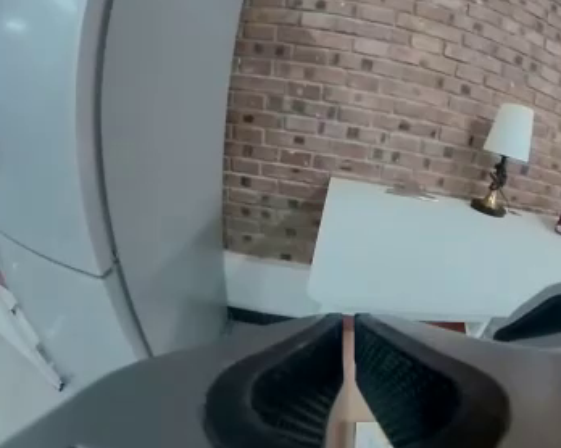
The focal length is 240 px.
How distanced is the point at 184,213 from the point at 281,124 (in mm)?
425

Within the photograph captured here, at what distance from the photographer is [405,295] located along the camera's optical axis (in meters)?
0.32

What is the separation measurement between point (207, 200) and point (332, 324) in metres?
0.73

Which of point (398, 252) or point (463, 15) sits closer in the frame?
point (398, 252)

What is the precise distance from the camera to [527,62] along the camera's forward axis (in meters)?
0.46

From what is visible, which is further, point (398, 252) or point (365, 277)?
point (398, 252)

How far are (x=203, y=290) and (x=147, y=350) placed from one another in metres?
0.33

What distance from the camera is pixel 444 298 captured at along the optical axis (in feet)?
1.02

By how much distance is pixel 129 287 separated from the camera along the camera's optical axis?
47.1cm

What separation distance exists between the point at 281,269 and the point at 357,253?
64.0cm

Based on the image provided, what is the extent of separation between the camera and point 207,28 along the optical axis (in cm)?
49.1

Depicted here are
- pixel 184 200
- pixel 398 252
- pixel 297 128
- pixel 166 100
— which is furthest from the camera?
pixel 297 128

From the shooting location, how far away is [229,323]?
1146 mm

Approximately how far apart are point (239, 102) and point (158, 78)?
0.42 m

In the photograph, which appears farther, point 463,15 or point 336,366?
point 463,15

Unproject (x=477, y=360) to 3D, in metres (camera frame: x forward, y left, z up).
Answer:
(0.050, -0.052, -0.042)

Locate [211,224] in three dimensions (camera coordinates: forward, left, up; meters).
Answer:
(0.843, 0.232, -0.005)

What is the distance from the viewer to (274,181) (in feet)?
2.93

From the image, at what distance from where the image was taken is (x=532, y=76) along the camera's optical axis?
473 mm

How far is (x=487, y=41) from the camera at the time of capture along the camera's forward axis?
48.2 centimetres

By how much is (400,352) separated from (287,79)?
836 mm

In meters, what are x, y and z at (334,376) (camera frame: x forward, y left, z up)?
(0.100, -0.021, -0.069)

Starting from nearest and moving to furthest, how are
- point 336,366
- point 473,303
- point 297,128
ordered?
point 336,366, point 473,303, point 297,128
